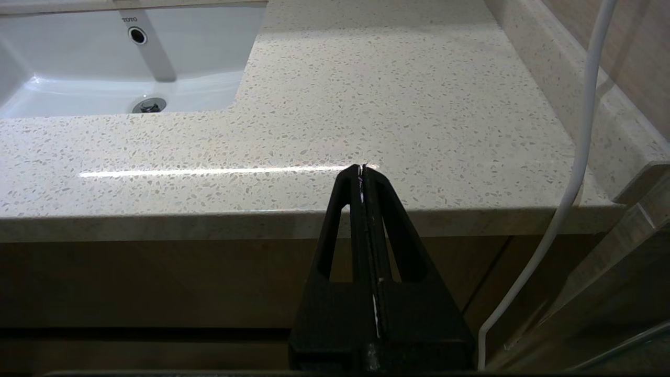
Along the camera's viewing axis, the spot at pixel (43, 106) is 51.8 centimetres out.
The distance from the camera to the spot at pixel (204, 45) minus the distance to the spot at pixel (357, 38) comes out to 14.8 centimetres.
The spot at pixel (612, 76) and the spot at pixel (204, 45) are 48.1 centimetres apart.
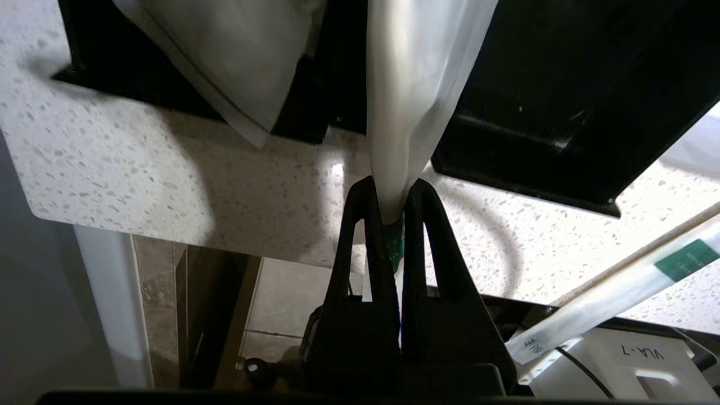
Along the camera's viewing axis, the spot at pixel (27, 84) is 15.7 centimetres out.
The distance from the camera to the spot at pixel (57, 146) minus the distance to the spot at pixel (324, 343) comes out to 10.0 centimetres.
The spot at pixel (629, 336) and the spot at pixel (27, 84) are 63.7 centimetres apart.
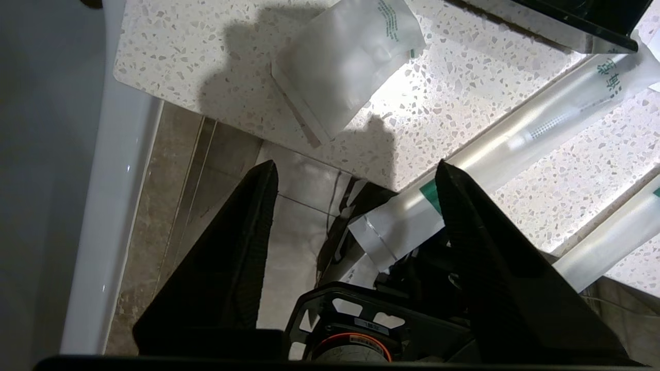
Along the camera's viewing axis, the pouch seen at (345, 67) is 21.3 centimetres out.
The distance from the camera to the spot at pixel (328, 204) minus the distance to the spot at pixel (127, 211) comes out to 69.8 centimetres.
The pouch seen at (345, 67) and the spot at pixel (328, 204) are 100.5 centimetres apart.
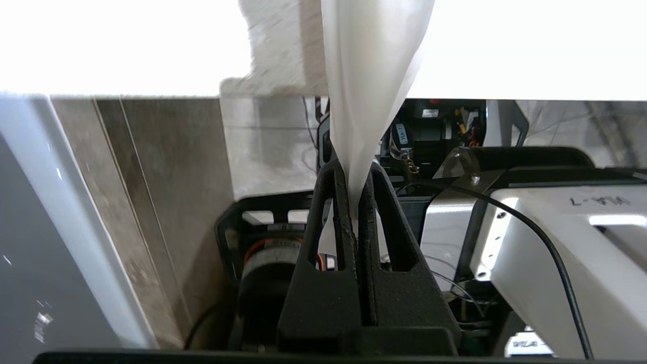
Along the camera's viewing axis, the spot at pixel (83, 319) is 69.4 centimetres out.
The distance from the camera to the spot at pixel (609, 250) minus the distance to the spot at pixel (606, 34) comes out to 8.1 centimetres.
The spot at pixel (83, 319) and the spot at pixel (436, 201) are 77.3 centimetres apart.
